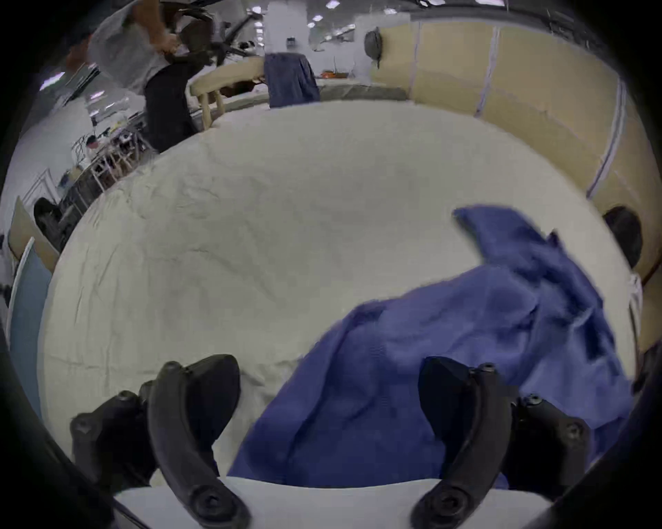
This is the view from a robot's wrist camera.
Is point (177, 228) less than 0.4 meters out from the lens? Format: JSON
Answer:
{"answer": true}
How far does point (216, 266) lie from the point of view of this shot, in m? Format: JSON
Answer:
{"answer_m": 0.137}
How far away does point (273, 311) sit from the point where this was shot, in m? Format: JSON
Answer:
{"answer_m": 0.115}
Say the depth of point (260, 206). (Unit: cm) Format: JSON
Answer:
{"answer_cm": 17.2}
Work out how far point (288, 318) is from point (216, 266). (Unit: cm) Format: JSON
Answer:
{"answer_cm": 7.5}
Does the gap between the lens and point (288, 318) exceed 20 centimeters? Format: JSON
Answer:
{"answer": false}
